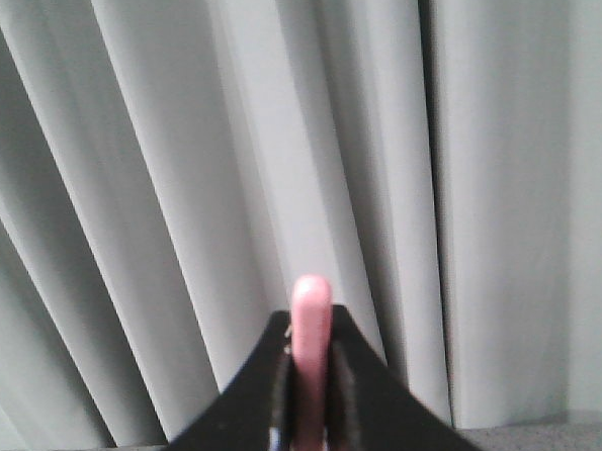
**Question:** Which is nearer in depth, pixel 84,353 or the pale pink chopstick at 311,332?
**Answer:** The pale pink chopstick at 311,332

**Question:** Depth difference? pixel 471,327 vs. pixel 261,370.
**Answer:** 37.4cm

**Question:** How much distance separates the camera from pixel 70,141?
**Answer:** 45.2cm

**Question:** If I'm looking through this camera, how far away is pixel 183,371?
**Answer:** 57.1cm

